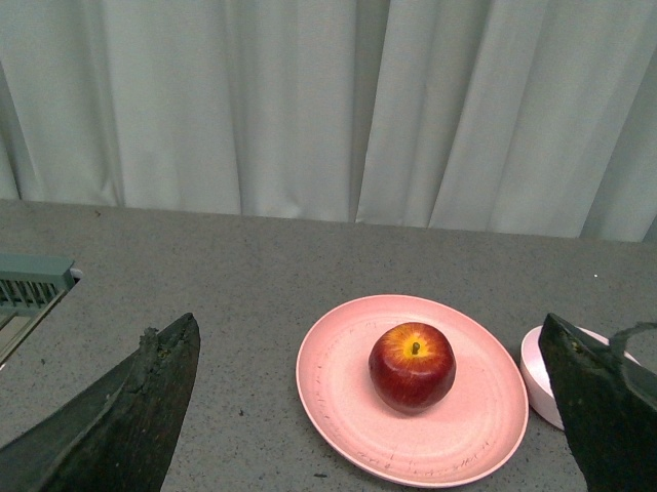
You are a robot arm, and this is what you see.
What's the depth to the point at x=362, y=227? about 70 centimetres
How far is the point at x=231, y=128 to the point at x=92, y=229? about 28 centimetres
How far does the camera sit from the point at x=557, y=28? about 54 centimetres
